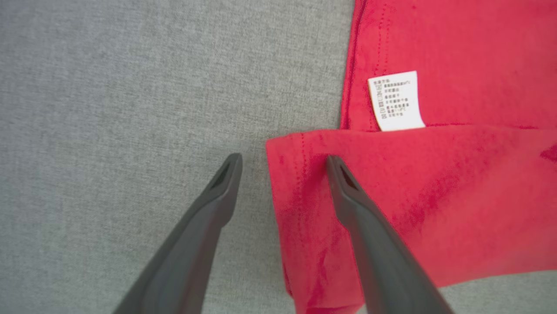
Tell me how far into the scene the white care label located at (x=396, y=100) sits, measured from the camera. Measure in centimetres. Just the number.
11.3
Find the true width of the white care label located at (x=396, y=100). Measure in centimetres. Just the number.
2.6
